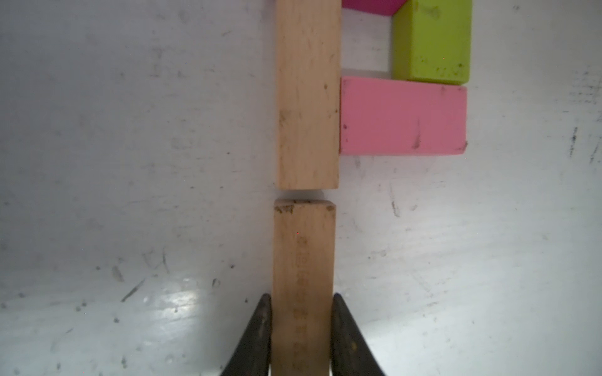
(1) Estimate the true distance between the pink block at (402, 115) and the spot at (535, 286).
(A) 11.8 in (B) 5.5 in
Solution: B
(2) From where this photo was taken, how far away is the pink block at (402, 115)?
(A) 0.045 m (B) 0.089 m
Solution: B
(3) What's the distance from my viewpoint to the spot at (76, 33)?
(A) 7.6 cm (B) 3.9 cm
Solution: A
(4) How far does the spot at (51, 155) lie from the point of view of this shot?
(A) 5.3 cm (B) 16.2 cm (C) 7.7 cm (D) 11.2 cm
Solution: C
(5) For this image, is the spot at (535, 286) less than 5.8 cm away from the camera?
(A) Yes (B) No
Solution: B
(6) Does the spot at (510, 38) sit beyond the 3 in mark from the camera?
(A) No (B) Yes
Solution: B
